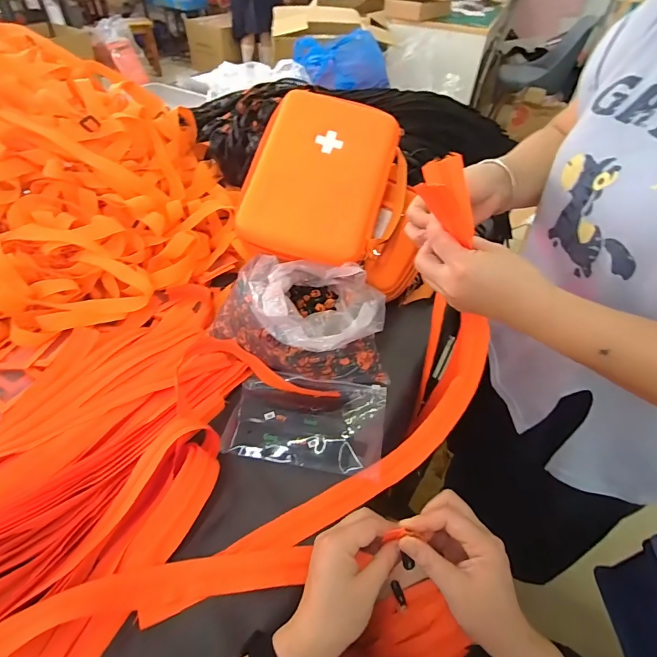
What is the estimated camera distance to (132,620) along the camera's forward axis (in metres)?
0.371

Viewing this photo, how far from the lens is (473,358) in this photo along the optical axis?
0.449 meters

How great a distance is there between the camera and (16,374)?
553mm

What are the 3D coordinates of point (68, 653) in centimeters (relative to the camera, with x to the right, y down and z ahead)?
(-22.8, 28.6, 34.9)

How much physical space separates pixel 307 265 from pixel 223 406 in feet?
0.726

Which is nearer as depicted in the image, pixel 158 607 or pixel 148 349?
pixel 158 607

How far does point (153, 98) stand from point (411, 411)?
865 mm

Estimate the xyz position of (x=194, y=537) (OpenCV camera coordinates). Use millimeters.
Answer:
(-141, 220, 416)

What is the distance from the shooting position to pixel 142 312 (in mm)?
638

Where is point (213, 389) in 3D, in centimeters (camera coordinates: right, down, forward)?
(-15.4, 8.2, 53.2)

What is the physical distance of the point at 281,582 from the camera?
0.397 m

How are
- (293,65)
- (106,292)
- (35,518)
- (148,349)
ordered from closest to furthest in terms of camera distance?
(35,518)
(148,349)
(106,292)
(293,65)

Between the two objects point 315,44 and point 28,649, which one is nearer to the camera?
point 28,649

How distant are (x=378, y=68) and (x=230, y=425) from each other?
41.81 inches

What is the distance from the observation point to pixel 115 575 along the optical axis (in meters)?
0.385

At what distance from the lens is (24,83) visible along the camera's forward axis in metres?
0.688

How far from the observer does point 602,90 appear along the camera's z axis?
16.56 inches

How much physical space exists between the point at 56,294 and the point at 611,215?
0.723 m

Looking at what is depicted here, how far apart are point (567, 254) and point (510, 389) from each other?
20.2 centimetres

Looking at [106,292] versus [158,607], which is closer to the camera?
[158,607]

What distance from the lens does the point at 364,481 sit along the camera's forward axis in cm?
46.5

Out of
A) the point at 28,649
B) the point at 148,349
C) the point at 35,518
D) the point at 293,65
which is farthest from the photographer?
the point at 293,65

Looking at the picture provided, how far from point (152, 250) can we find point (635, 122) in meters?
0.691
